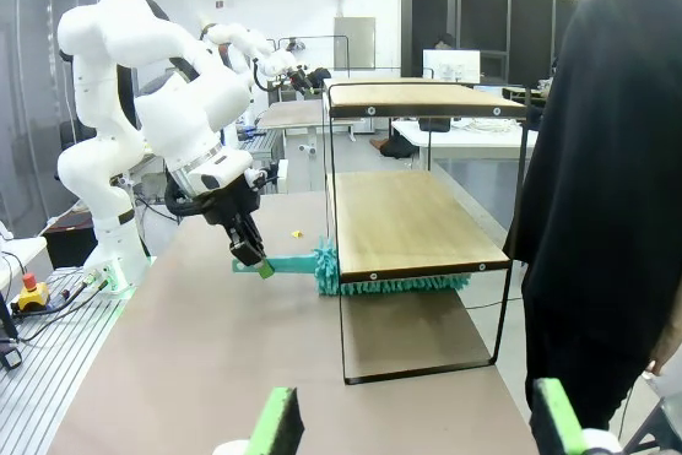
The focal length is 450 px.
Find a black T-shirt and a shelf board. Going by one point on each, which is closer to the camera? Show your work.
Black T-shirt: pixel (658, 108), depth ≈ 45.6 cm
Shelf board: pixel (405, 227), depth ≈ 59.0 cm
Compare the depths: 45.6 < 59.0
Closer to the camera: black T-shirt
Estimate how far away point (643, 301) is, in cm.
55.9
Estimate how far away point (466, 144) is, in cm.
181.9
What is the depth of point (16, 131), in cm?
310.0
